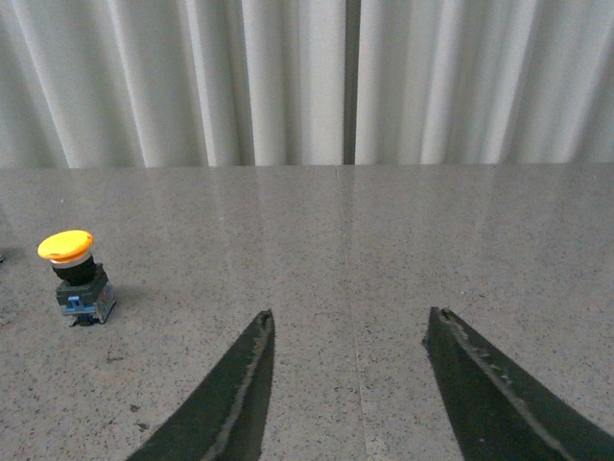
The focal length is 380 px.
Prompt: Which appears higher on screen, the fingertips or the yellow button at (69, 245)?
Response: The yellow button at (69, 245)

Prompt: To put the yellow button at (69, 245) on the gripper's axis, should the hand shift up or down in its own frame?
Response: Down

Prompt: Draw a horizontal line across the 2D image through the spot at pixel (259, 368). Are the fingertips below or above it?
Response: Above

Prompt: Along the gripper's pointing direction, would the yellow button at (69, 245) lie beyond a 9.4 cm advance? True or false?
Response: True

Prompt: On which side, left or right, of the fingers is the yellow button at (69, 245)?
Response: left

